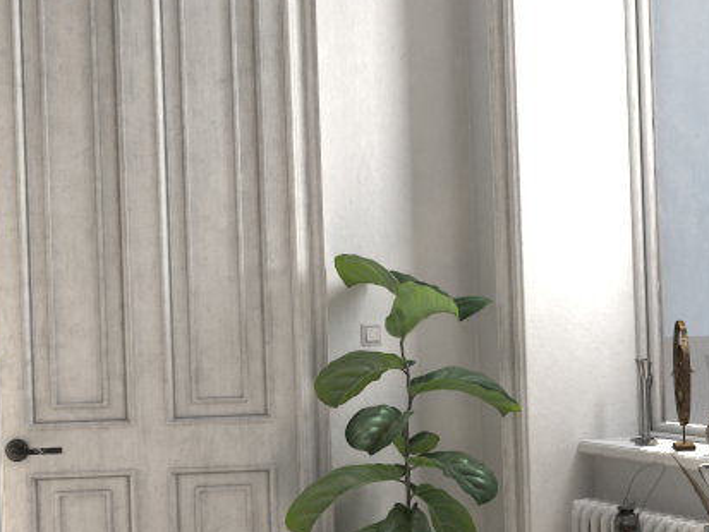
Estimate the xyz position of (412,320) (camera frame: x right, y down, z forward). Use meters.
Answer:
(0.20, 0.18, 5.08)

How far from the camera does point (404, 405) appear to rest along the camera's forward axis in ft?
18.1

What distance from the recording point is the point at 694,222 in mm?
5222

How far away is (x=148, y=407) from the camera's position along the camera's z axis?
5.39 meters

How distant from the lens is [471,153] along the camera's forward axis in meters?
5.66

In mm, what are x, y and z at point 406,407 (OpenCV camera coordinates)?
(189, 516, 5532)

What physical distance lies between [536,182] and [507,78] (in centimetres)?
39

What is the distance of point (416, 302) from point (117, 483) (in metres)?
1.28

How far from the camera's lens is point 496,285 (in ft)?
17.7

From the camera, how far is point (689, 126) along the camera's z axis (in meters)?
5.24

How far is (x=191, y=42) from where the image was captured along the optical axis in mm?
5433

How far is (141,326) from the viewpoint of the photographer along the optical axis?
5393 mm

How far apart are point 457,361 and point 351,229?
0.64 m

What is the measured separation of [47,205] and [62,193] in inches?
2.7

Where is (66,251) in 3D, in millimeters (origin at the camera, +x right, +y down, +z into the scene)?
(-1014, -50, 5422)

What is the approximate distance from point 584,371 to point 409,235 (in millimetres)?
804

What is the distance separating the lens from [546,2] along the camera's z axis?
539 centimetres

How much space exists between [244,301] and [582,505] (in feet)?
4.53
